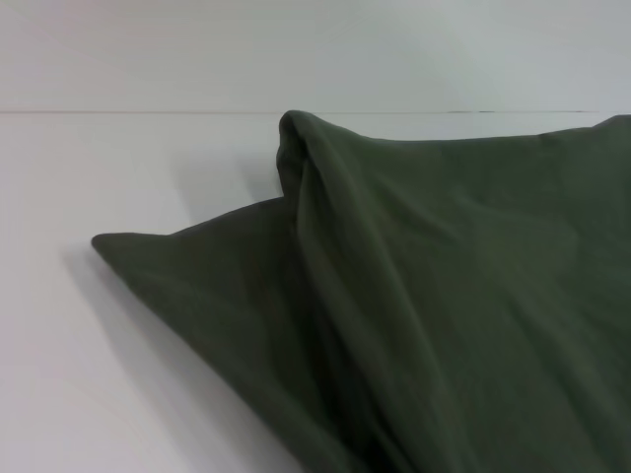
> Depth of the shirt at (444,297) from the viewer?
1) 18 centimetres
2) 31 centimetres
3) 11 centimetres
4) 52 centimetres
2
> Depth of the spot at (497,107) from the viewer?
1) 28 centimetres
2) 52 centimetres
2
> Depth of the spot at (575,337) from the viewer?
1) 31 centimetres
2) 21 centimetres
1
